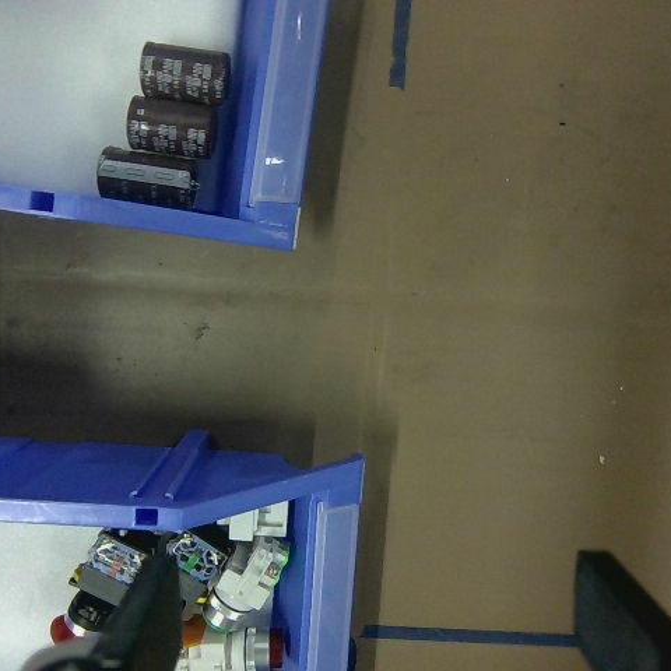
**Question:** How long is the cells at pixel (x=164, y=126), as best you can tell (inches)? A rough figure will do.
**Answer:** About 2 inches.

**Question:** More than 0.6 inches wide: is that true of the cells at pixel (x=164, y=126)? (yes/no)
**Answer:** Yes.

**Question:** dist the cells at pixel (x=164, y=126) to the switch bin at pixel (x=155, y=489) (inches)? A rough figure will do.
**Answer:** About 8 inches.

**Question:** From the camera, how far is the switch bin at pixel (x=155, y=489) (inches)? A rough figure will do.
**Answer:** About 13 inches.

